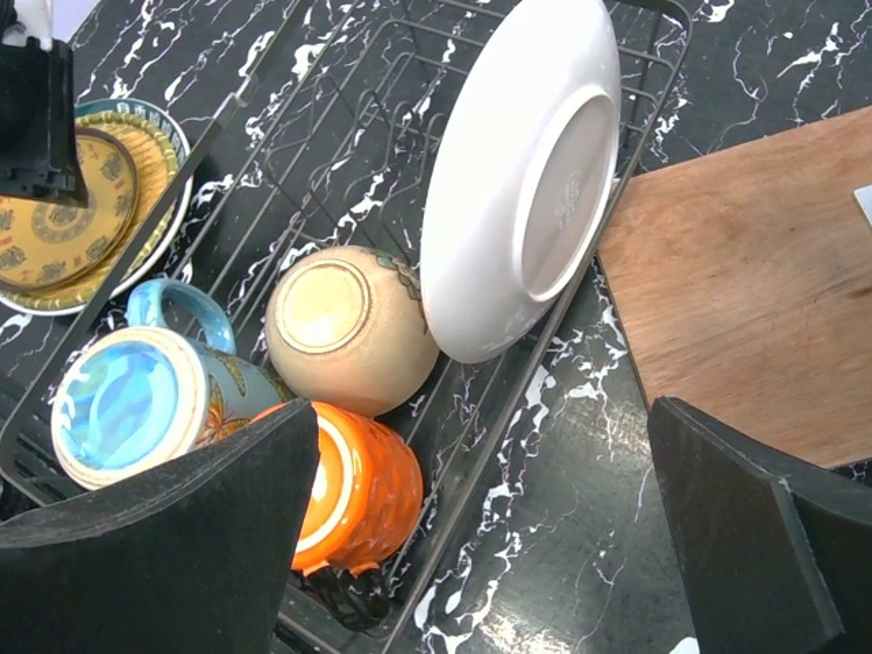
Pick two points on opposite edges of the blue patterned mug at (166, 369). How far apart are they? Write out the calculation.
True span ≈ 12.5 cm
Edge pixels: (52, 436), (232, 331)
Span in the image = √((232 − 52)² + (436 − 331)²) = 208 px
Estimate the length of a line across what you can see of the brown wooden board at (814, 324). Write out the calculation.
True span ≈ 21.8 cm
Edge pixels: (759, 141), (856, 459)
Span in the image = √((856 − 759)² + (459 − 141)²) = 332 px
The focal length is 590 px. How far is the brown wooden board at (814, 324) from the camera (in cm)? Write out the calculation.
Distance = focal length × true span / span in the image = 590 × 21.8 / 332 = 38.7 cm
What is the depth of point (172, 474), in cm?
9.3
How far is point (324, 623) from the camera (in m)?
0.380
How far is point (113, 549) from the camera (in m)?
0.068
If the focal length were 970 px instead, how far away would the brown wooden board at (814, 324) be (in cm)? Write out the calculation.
Distance = focal length × true span / span in the image = 970 × 21.8 / 332 = 63.7 cm
